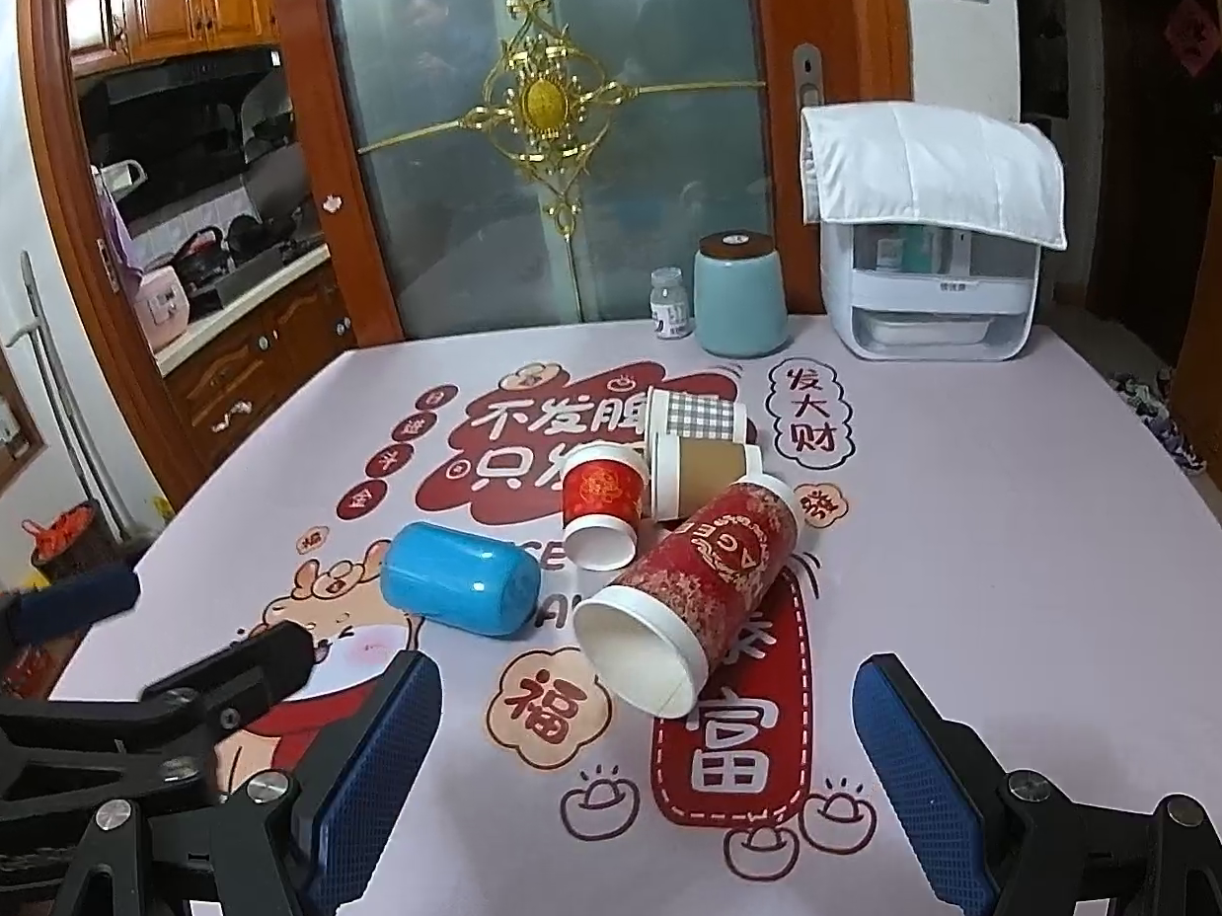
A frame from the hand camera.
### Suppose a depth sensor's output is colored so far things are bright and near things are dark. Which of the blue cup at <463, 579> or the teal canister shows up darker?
the blue cup

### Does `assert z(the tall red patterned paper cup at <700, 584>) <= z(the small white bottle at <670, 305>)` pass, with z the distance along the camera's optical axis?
yes

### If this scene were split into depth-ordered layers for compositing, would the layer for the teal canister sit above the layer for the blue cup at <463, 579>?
no

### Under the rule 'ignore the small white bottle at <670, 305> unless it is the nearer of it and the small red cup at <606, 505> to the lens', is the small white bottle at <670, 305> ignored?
yes

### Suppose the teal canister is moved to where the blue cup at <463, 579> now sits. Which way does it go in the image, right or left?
left

